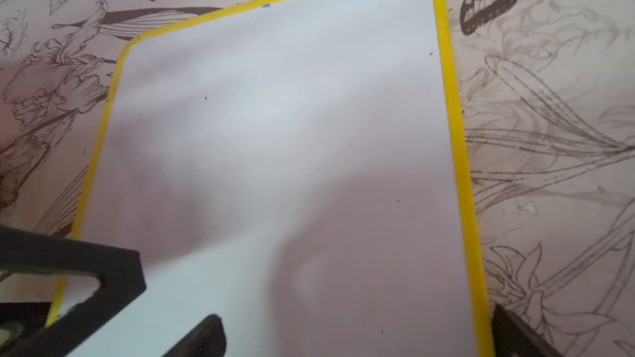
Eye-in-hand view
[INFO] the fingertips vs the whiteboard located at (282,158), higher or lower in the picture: lower
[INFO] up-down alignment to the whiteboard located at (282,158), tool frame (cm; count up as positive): +3.0
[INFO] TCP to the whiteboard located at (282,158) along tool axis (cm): 6.5
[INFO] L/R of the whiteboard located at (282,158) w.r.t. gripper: left
